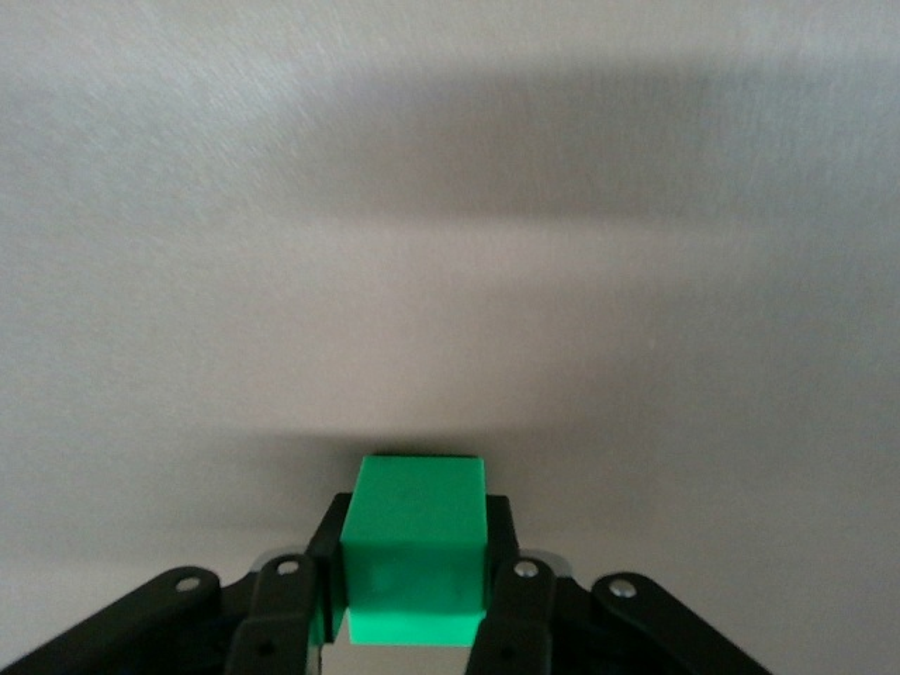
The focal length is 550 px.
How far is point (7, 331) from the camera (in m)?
0.145
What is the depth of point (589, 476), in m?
0.155
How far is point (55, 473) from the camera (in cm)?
16.0
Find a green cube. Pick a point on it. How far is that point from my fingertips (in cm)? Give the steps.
Where the fingertips would meet: at (420, 549), depth ≈ 16.4 cm
Green cube: at (414, 550), depth ≈ 12.6 cm
Forward = object depth - fingertip depth = 12.6 - 16.4 = -3.8 cm
Right of the fingertips ≈ 0.1 cm
Down from the fingertips ≈ -1.4 cm
Total distance = √(forward² + right² + down²) = √((-3.8)² + 0.1² + (-1.4)²) = 4.1 cm
